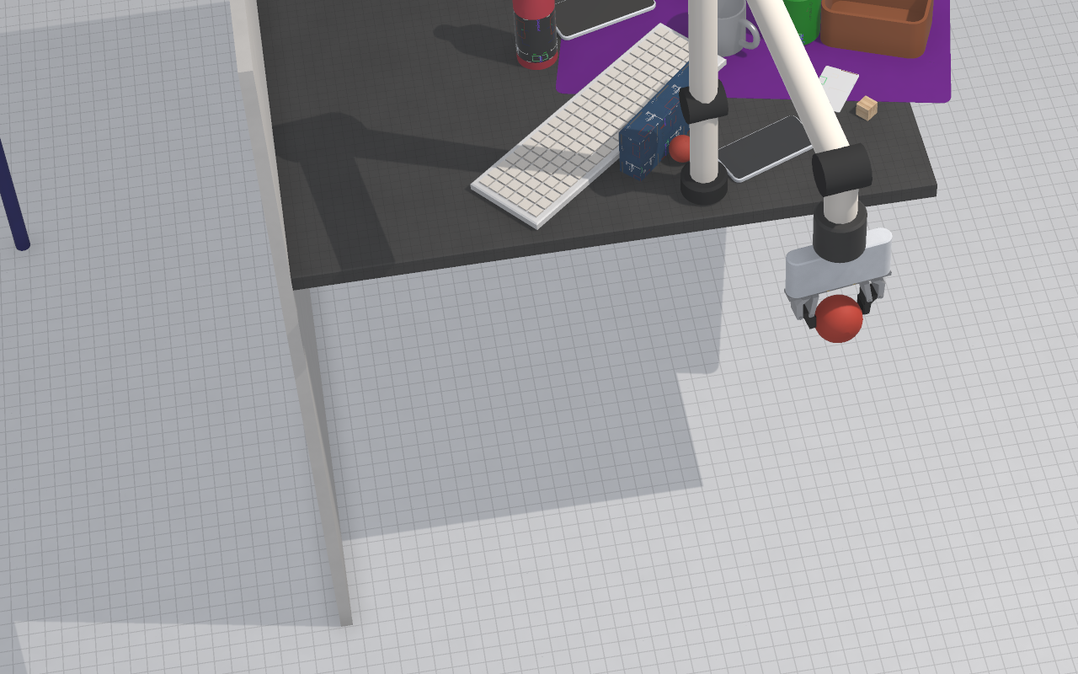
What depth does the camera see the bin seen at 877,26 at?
Approx. 13.6 feet.
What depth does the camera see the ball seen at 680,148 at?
Approx. 13.3 feet.
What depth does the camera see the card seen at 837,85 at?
Approx. 13.7 feet.
